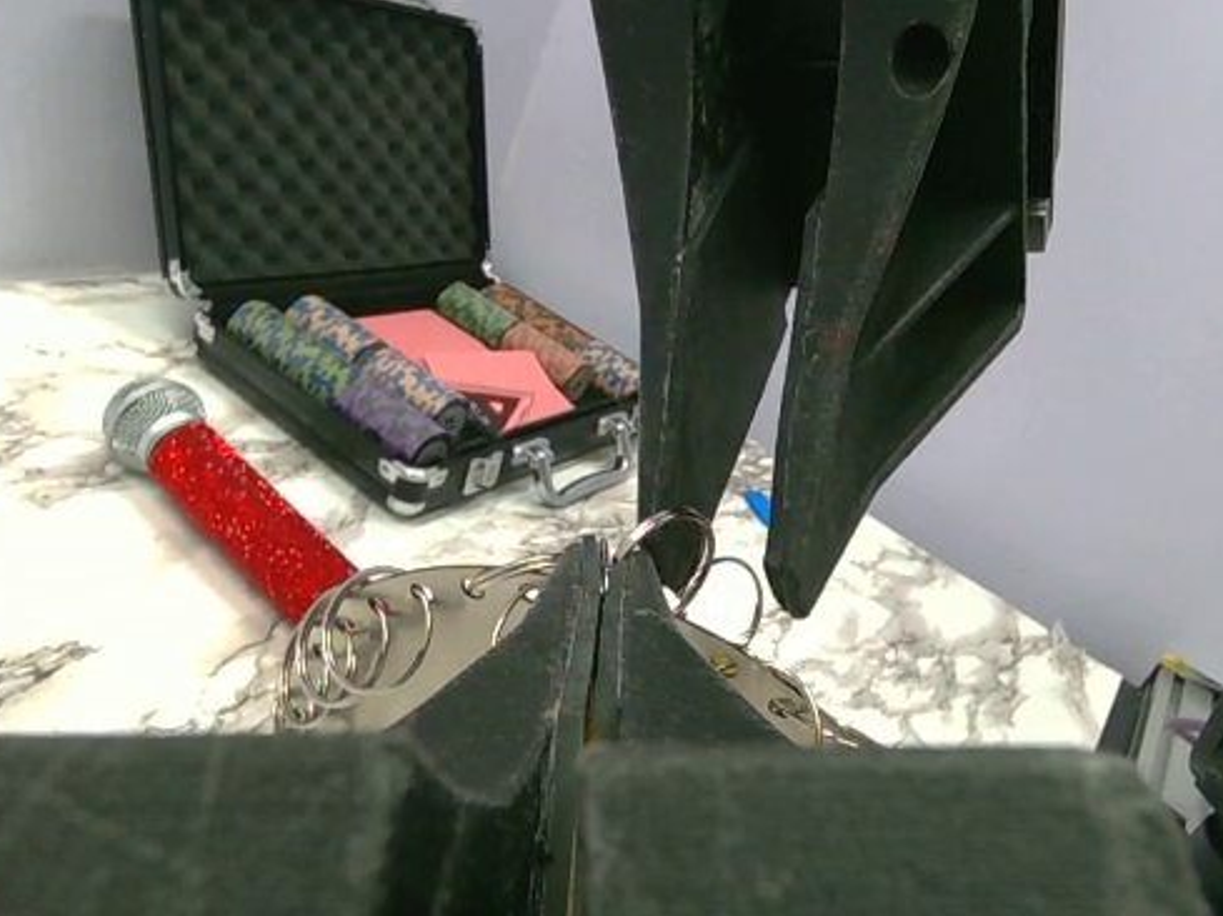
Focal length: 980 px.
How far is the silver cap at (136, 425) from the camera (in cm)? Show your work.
True size: about 4.7 cm
Edge pixels: (110, 449), (182, 386)
Size in the image = sqrt((182 - 110)^2 + (449 - 386)^2) = 96 px
Distance = focal length * true size / size in the image = 980 * 4.7 / 96 = 48.0 cm
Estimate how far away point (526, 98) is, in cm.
95.8
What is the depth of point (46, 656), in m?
0.400
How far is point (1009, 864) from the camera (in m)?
0.031
